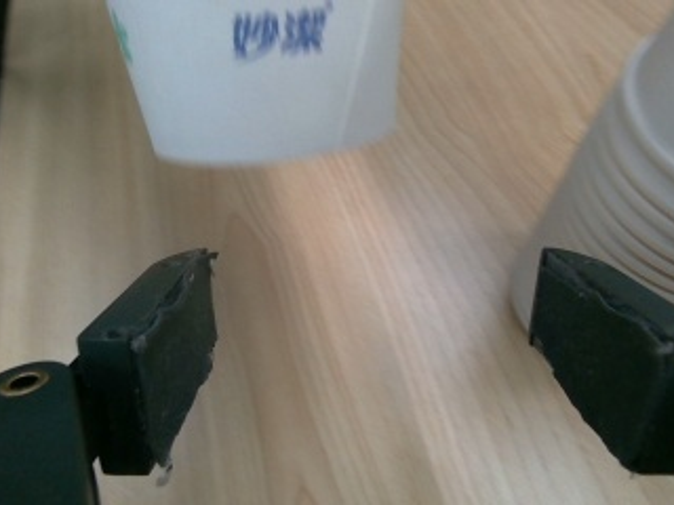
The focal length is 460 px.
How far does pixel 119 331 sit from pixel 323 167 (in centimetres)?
18.5

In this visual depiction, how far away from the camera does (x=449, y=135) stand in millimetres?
245

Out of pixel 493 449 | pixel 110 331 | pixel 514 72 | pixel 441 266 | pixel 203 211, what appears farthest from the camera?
pixel 514 72

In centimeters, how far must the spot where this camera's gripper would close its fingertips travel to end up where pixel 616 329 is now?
5.4

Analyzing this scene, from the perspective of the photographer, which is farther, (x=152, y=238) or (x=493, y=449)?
(x=152, y=238)

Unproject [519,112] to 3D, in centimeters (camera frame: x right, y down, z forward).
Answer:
(10.0, -7.7, 25.1)

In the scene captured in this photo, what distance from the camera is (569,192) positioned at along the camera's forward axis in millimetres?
139

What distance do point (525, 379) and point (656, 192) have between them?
98mm

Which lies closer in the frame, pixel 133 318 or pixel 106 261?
pixel 133 318

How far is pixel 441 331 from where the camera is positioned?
0.628ft

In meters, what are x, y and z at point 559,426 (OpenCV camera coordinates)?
(0.083, 0.065, 0.170)

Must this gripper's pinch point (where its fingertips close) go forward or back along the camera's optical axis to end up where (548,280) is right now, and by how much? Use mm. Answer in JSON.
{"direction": "back", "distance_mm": 21}

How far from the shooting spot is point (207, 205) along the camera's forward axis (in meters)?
0.234

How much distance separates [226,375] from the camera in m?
0.189

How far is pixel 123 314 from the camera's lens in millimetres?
71

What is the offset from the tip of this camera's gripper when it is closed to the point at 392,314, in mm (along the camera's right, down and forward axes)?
(15, 20, 84)

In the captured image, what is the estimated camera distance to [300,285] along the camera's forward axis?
20.7 centimetres

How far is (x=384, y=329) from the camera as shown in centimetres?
19.4

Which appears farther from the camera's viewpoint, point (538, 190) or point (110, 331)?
point (538, 190)

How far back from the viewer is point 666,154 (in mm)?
100

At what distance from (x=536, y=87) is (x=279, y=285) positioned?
184mm

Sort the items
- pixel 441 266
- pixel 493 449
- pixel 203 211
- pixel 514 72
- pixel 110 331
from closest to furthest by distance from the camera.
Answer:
1. pixel 110 331
2. pixel 493 449
3. pixel 441 266
4. pixel 203 211
5. pixel 514 72

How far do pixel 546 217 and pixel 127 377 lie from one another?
145mm

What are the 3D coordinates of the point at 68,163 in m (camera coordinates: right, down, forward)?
(-0.151, -0.050, 0.256)

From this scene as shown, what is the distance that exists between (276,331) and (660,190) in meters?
0.144

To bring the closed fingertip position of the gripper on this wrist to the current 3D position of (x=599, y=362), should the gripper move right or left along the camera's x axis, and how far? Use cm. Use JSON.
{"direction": "right", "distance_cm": 3.6}

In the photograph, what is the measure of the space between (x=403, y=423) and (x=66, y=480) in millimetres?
143
